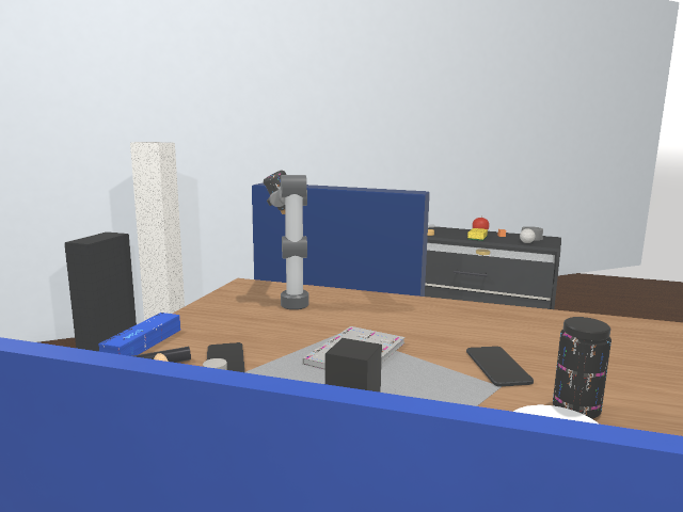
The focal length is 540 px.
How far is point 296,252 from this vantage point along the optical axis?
4.291 ft

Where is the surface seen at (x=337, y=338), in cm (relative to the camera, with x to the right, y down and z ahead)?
(-0.7, 17.2, 112.3)

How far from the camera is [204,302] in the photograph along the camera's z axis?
1387mm

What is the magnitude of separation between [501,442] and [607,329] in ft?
1.929

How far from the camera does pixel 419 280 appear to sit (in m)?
2.163

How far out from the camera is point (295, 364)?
1.033 metres

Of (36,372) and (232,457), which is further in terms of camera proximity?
(36,372)

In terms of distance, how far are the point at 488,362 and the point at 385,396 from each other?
2.399ft

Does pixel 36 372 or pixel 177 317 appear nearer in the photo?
pixel 36 372

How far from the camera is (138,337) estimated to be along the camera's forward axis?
3.512 feet

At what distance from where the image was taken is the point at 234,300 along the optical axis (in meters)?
1.405

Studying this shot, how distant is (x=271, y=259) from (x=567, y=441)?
208.9 cm

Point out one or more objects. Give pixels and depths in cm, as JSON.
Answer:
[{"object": "jar", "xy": [582, 365], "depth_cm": 81.0}, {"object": "box", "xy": [354, 365], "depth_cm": 84.7}, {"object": "phone", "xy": [499, 366], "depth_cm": 100.5}]

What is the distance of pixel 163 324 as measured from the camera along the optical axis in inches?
45.00

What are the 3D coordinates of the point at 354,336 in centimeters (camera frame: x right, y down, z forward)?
(2.8, 17.0, 113.4)

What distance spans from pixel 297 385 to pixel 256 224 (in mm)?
2006

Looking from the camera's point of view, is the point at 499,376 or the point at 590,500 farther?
the point at 499,376

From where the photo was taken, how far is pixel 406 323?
124.7 cm
